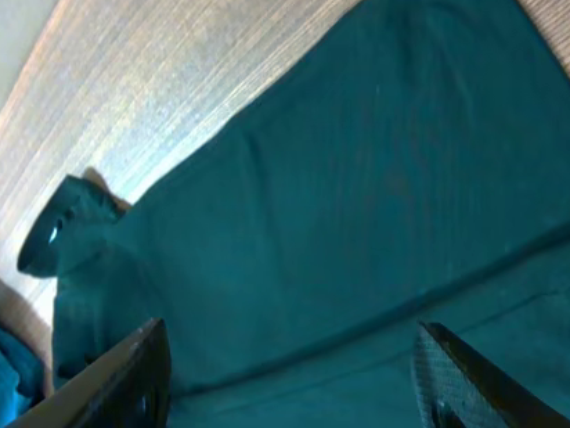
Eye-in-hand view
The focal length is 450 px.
the cloth near column 411, row 193 fingertip range	8 inches.
